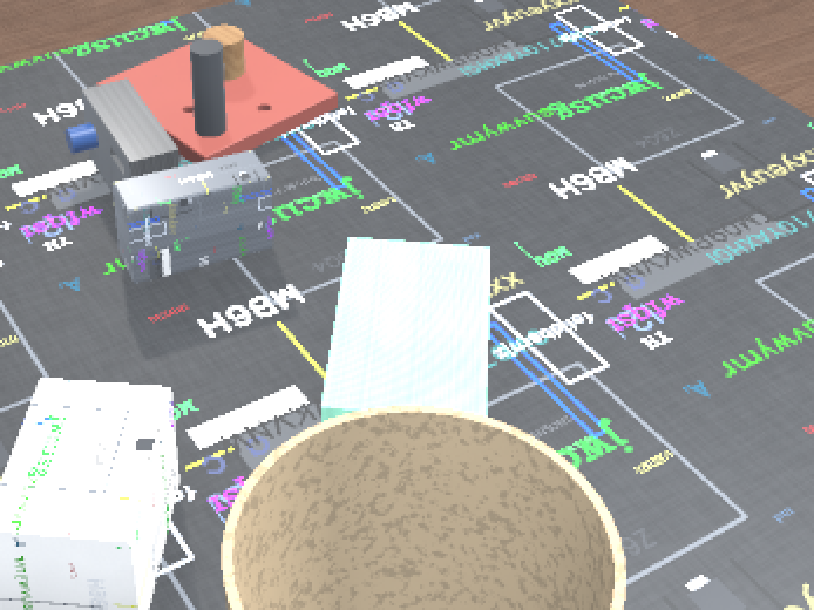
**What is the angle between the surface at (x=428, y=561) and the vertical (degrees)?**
4 degrees

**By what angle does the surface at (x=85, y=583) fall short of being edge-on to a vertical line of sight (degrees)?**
0 degrees

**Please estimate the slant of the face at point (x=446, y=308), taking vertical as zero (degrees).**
90 degrees

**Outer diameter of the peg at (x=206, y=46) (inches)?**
0.6 inches

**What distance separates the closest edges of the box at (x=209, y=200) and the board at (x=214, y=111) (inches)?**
1.6 inches

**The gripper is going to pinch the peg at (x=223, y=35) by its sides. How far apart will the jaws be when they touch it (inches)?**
0.8 inches

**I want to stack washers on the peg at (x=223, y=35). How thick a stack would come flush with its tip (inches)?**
0.8 inches

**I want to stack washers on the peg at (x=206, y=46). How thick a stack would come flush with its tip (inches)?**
1.7 inches

